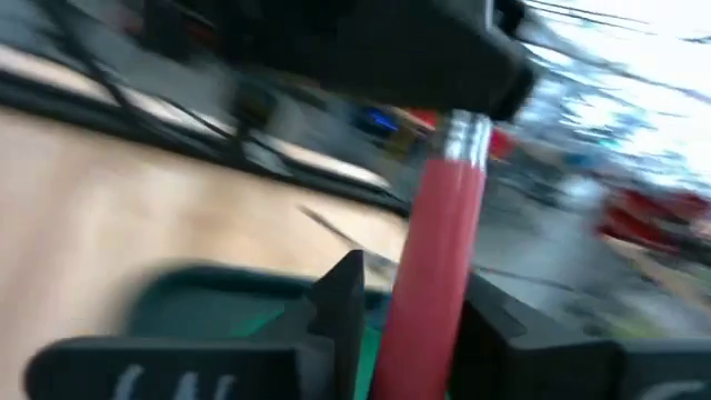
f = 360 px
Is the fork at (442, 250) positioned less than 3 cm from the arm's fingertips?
no

